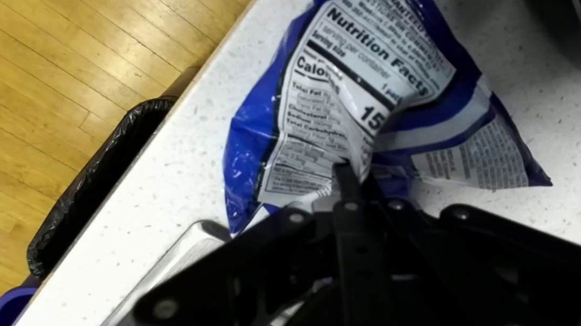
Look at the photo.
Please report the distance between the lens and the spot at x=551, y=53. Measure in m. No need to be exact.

Around 0.20 m.

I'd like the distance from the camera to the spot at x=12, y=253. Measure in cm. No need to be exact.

Estimated at 119 cm.

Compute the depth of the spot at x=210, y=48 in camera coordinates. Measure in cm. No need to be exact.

100 cm.

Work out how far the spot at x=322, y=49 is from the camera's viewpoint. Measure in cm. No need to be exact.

About 14 cm from the camera.

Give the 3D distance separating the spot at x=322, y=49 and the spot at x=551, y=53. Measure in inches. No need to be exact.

Around 5 in, point to point.

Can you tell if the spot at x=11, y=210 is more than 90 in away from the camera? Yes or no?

no

